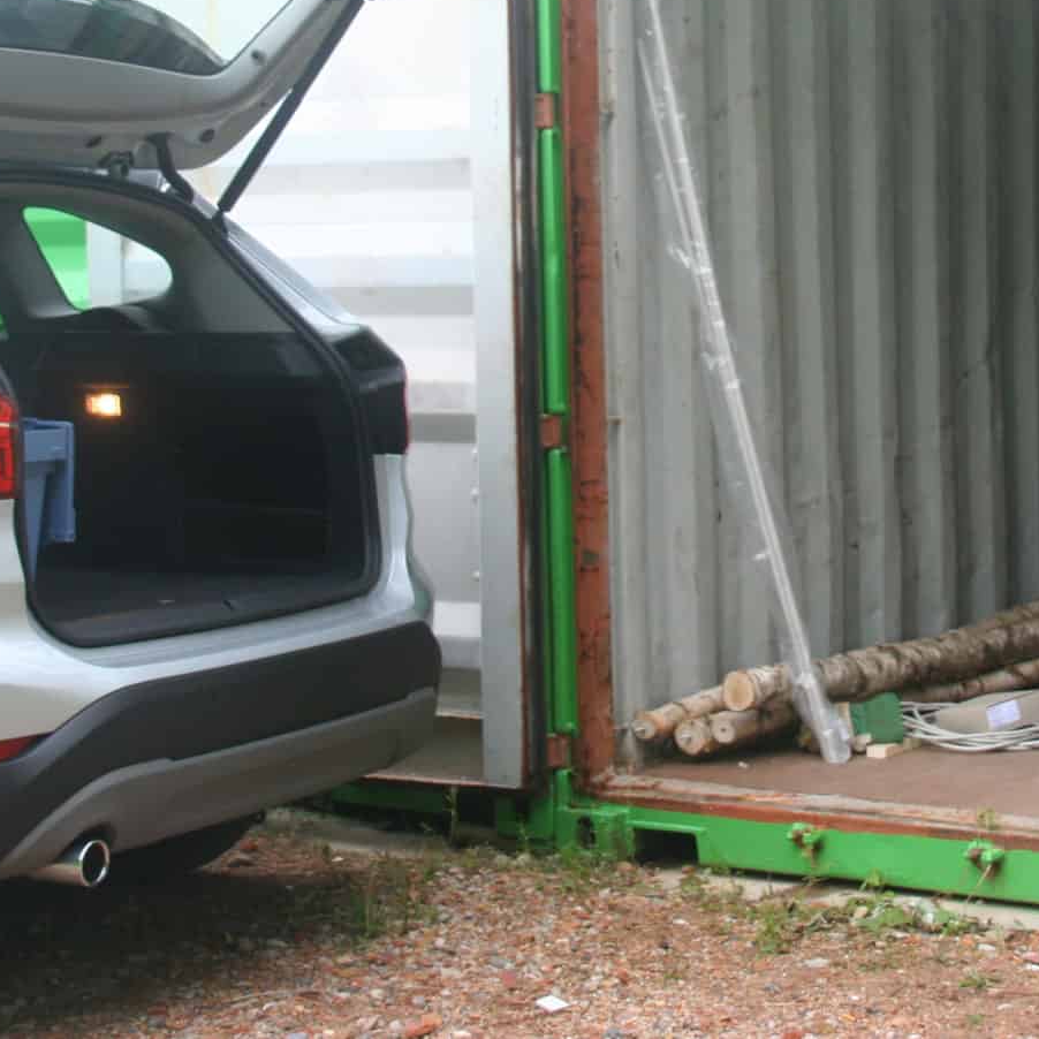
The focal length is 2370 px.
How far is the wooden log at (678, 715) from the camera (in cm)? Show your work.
Edge pixels: (640, 744), (739, 708)
Real size: about 27.2 cm
Size in the image = sqrt((739 - 640)^2 + (744 - 708)^2) = 105 px
Depth = focal length * real size / size in the image = 2370 * 27.2 / 105 = 613.9 cm
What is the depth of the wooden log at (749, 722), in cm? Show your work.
Edge pixels: (711, 735), (798, 713)
Real size: about 23.3 cm
Size in the image = sqrt((798 - 711)^2 + (735 - 713)^2) = 90 px
Depth = focal length * real size / size in the image = 2370 * 23.3 / 90 = 613.6 cm
